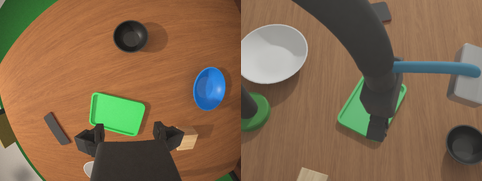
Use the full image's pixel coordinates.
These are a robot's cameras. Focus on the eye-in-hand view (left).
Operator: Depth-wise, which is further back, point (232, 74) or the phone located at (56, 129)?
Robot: phone located at (56, 129)
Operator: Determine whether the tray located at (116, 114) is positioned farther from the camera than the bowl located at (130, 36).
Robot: yep
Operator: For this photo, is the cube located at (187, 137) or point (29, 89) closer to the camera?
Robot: cube located at (187, 137)
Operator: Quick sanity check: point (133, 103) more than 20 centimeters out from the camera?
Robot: yep
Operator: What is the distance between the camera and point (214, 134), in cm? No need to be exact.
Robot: 27
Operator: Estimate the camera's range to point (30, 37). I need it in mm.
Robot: 315
